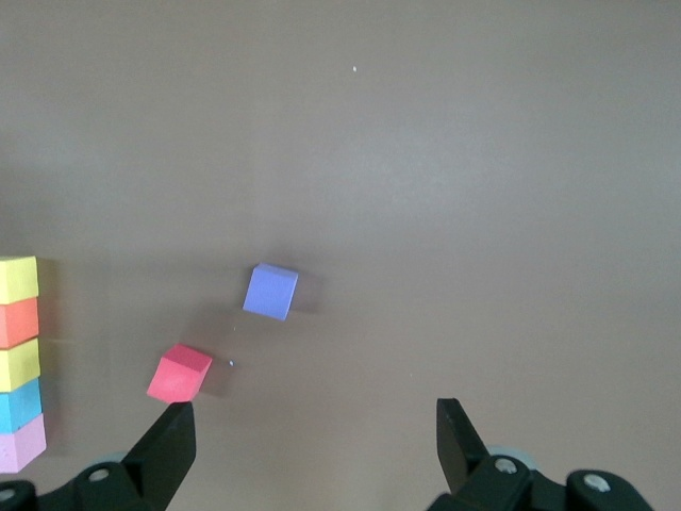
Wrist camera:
Tell me if the spot at pixel (102, 82) is nearer to the camera than 900 millimetres. (yes/no)

yes

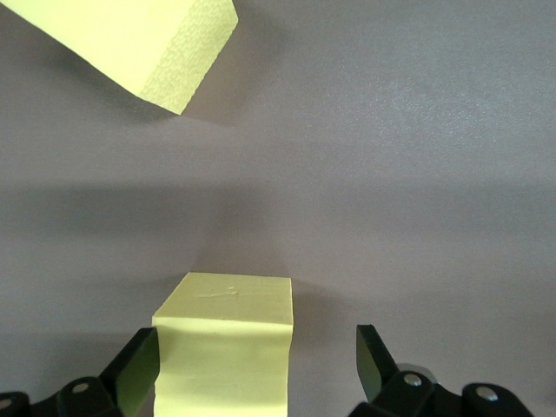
Tell me if the spot at pixel (334, 83) is nearer to the camera than 89 millimetres. (yes/no)

no

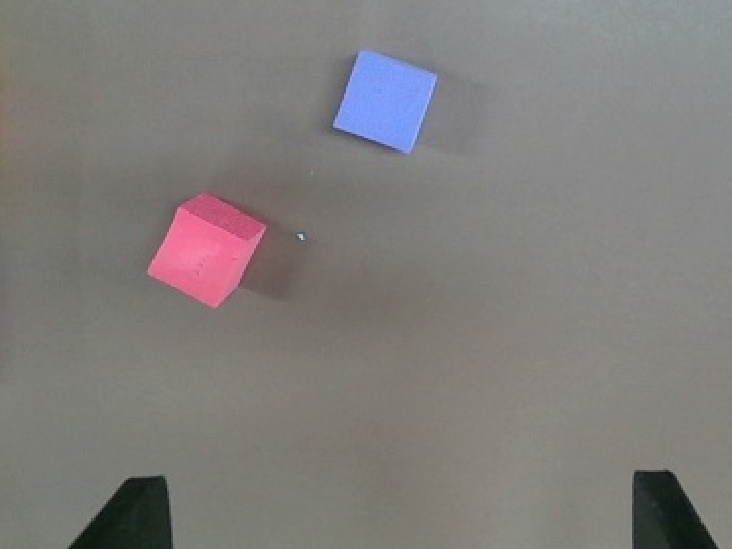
Tell me if the spot at pixel (334, 480) is nearer to the camera than 400 millimetres. (yes/no)

no

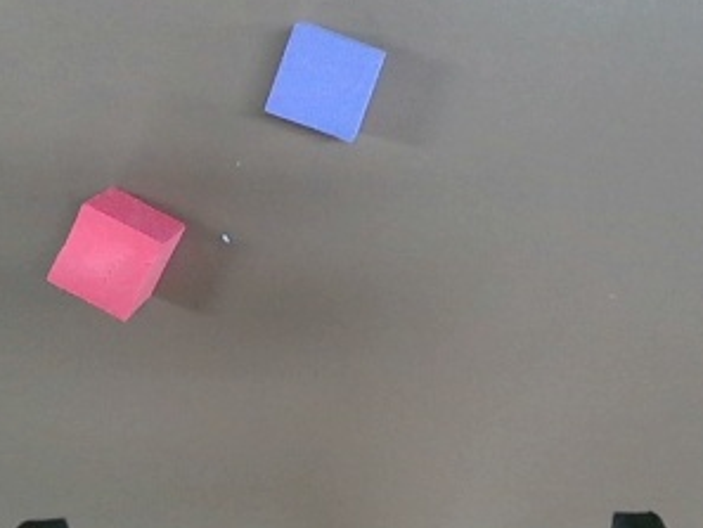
Tell me if the spot at pixel (521, 138) is nearer to the camera than 1000 millimetres. (yes/no)

yes

